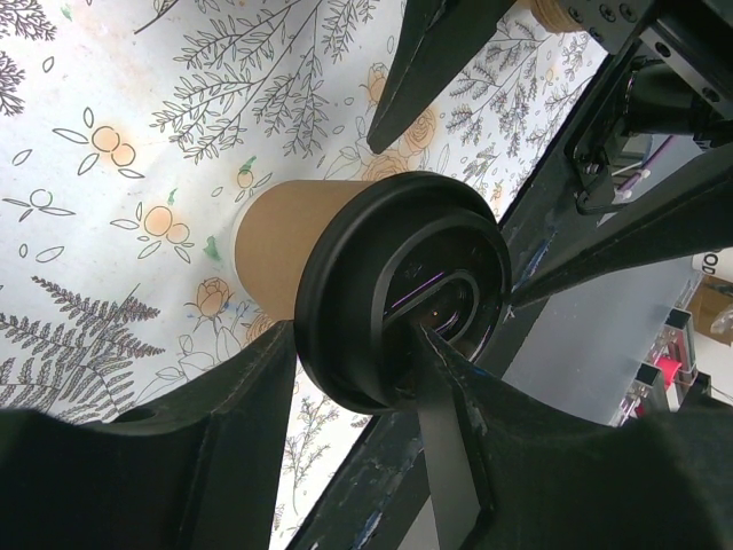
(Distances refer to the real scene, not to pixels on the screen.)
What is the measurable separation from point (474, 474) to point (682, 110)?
16.53 inches

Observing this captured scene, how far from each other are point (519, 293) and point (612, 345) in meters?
0.526

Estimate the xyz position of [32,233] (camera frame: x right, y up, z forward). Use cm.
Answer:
(-11.9, 1.7, 16.2)

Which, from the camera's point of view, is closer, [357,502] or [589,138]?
[357,502]

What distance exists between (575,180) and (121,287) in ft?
1.230

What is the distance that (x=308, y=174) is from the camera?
0.748 feet

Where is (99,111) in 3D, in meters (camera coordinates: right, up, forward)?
(-0.096, 0.062, 0.165)

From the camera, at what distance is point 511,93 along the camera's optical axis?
1.017ft

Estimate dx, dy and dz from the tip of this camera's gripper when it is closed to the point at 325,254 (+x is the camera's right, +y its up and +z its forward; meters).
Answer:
(-0.008, 0.025, -0.016)

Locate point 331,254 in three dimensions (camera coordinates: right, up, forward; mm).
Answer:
(-8, 7, 133)

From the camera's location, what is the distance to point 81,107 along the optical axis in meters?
0.161

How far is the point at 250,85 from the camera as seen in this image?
0.645 feet

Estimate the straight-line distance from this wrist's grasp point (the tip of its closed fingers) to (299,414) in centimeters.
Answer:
14.1

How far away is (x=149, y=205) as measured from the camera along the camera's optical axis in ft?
0.606

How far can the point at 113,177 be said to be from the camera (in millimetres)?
174

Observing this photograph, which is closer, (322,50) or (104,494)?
(104,494)

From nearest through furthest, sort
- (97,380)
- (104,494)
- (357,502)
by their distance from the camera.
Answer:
(104,494) < (97,380) < (357,502)

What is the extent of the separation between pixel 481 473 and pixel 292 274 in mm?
104

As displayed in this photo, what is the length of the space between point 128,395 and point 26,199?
93 mm

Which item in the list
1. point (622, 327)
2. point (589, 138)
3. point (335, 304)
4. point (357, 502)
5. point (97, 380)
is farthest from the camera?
point (622, 327)

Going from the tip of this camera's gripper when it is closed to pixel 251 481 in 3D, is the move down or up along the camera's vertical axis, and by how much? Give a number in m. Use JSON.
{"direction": "down", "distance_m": 0.022}

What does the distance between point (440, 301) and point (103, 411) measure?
0.156 meters

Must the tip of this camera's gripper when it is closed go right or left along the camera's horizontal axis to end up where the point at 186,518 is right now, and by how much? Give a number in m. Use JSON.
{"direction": "left", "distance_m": 0.022}

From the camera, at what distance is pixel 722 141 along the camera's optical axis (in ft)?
1.118

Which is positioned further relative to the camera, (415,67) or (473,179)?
(473,179)

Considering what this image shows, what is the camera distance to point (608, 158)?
0.405 meters

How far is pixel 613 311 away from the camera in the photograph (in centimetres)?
55.7
